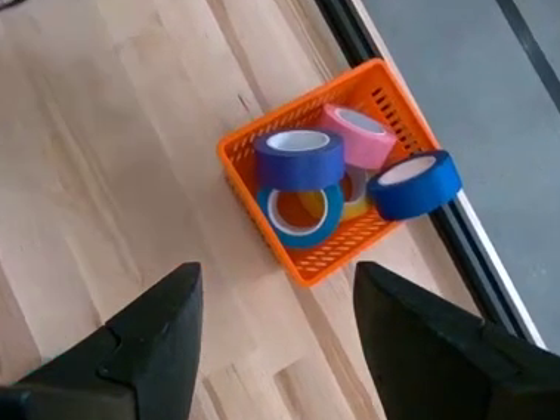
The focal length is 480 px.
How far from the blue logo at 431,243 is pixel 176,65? not found
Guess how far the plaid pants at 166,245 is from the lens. not in the image
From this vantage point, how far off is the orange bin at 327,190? 13.0 in
